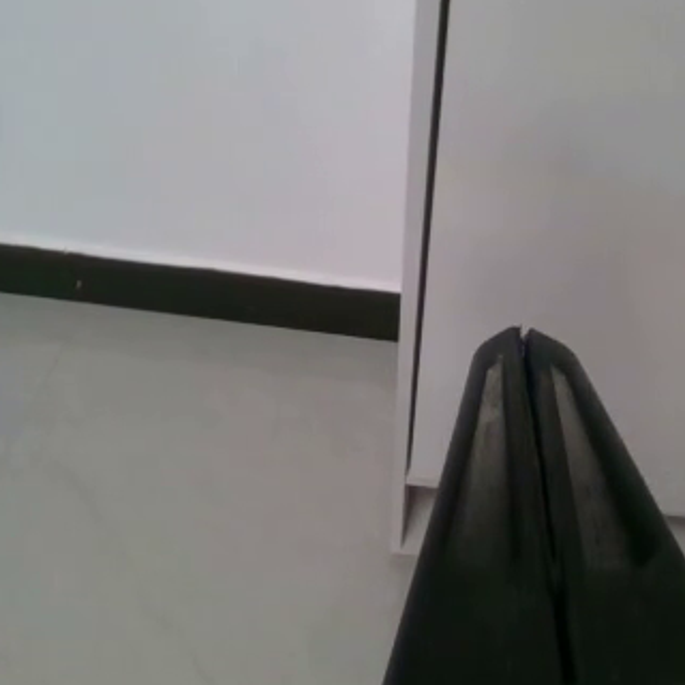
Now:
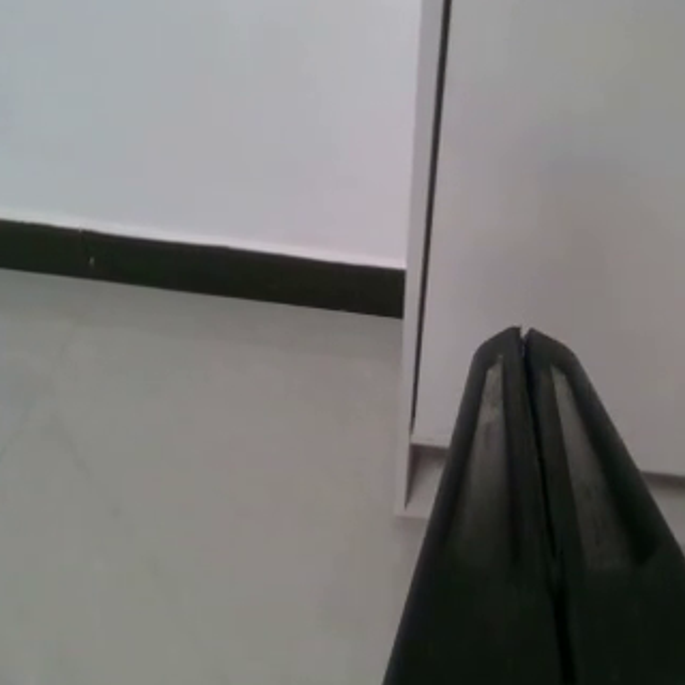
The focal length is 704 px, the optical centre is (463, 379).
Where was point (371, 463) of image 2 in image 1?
[366, 496]
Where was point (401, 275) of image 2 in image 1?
[397, 297]
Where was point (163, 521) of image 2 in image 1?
[150, 558]
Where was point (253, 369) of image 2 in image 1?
[245, 396]
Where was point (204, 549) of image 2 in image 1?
[191, 588]
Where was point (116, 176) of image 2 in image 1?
[103, 198]
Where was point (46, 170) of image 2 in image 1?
[30, 192]
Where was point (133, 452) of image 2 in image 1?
[120, 485]
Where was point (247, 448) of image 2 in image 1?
[237, 481]
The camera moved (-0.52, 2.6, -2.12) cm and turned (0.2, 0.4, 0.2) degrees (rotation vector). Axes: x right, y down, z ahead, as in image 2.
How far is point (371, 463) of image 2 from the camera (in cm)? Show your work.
In image 1: (366, 496)
Lens distortion: small
With the camera's turn undone = (366, 496) rotated by (-0.2, -0.4, -0.2) degrees = (361, 499)
Parallax in y = 499 − 463 = 36 px
Pixels from centre = 499 − 379 = 120 px
Depth = (focal length × move down − pixels from centre × move ahead) / parallax = (704 × 2.6 − 120 × (-2.12)) / 36 = (1830.4 − (-254.4)) / 36 = 2084.8 / 36 = 57.9 cm
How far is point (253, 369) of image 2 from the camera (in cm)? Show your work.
In image 1: (245, 396)
Lens distortion: small
With the camera's turn undone = (245, 396) rotated by (-0.2, -0.4, -0.2) degrees = (240, 399)
Parallax in y = 399 − 369 = 30 px
Pixels from centre = 399 − 379 = 20 px
Depth = (focal length × move down − pixels from centre × move ahead) / parallax = (704 × 2.6 − 20 × (-2.12)) / 30 = (1830.4 − (-42.4)) / 30 = 1872.8 / 30 = 62.4 cm
